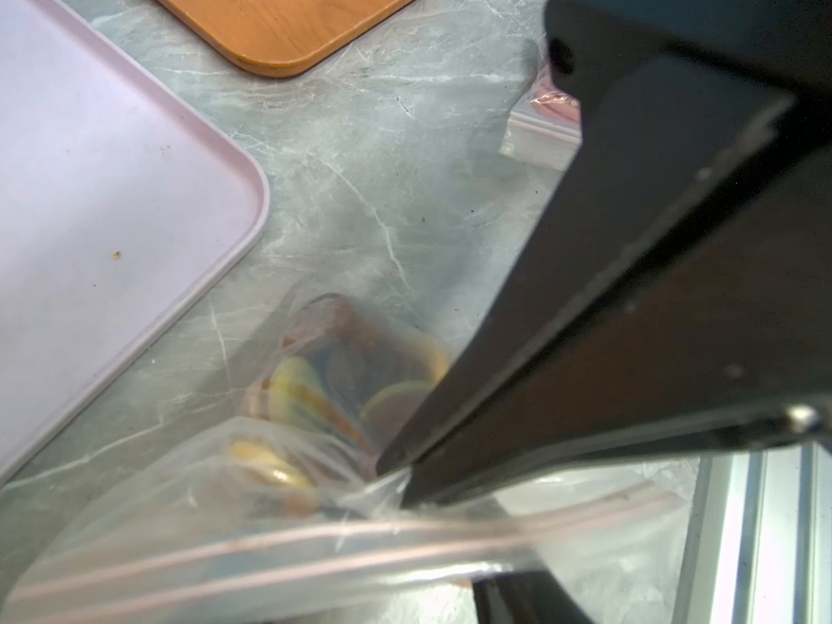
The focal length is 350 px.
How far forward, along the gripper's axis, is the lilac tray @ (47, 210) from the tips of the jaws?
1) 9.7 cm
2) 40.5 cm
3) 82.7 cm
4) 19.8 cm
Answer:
1)
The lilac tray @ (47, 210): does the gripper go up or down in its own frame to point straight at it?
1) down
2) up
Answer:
2)
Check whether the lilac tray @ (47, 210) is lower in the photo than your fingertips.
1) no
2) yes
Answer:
1)
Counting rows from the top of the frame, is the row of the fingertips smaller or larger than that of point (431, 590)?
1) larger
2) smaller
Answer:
2)
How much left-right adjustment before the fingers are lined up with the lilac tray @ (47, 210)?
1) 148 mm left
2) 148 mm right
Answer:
1)
